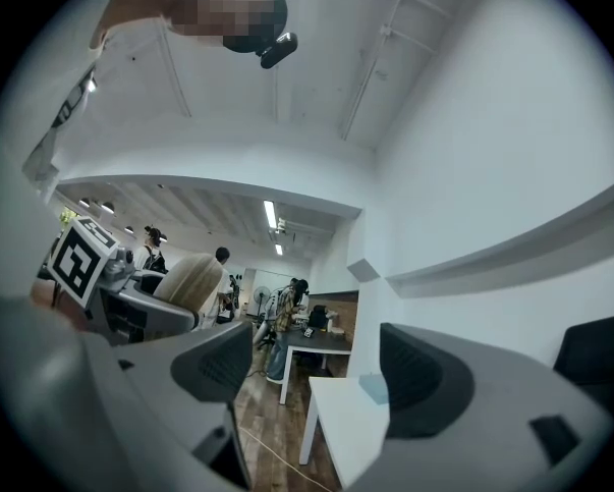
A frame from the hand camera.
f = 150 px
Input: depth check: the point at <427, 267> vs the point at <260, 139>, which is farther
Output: The point at <260, 139>
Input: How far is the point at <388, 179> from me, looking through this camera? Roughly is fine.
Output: Approximately 1.3 meters
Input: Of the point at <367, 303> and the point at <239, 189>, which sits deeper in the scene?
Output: The point at <239, 189>
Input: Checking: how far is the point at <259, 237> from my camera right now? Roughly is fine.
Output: Approximately 5.1 meters
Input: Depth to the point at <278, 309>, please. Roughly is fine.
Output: Approximately 2.0 meters
